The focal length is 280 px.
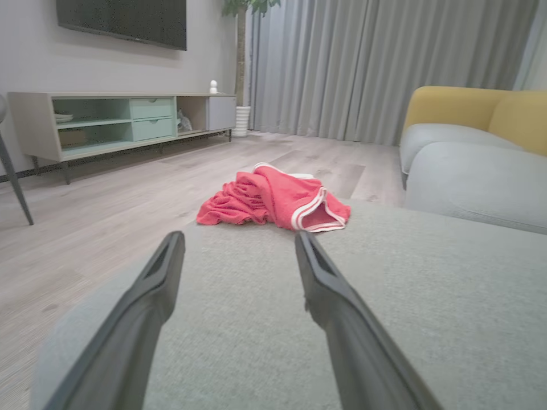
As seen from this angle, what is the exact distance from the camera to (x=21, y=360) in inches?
20.37

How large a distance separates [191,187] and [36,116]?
92.6 cm

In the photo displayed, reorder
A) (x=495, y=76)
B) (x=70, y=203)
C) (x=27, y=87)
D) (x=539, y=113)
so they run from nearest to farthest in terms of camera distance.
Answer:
(x=70, y=203) → (x=27, y=87) → (x=539, y=113) → (x=495, y=76)

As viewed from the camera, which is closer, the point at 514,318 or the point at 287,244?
the point at 514,318

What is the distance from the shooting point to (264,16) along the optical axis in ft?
11.88

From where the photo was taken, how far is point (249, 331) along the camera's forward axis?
226 millimetres

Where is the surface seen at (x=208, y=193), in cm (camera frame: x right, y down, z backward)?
(-37.3, -6.7, -156.8)

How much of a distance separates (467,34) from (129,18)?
325.2 cm

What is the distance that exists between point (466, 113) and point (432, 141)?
1.16 m

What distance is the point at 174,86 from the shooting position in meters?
2.58

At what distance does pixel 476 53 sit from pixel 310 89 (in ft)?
5.66

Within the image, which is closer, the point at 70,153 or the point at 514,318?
the point at 514,318

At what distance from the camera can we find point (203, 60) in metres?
2.90

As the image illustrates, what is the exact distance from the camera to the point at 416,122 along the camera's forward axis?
9.029 ft

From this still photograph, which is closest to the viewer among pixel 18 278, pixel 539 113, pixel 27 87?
pixel 18 278

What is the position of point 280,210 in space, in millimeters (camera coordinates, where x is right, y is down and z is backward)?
(9, 8, -380)

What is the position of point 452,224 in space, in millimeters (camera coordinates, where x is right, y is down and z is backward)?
(264, 30, -441)

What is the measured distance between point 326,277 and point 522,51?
4.07m

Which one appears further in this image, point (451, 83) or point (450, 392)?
point (451, 83)

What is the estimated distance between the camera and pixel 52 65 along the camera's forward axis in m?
1.56

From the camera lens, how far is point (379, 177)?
216.2cm

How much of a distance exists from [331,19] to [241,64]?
1.20 metres

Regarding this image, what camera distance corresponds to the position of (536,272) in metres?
0.32
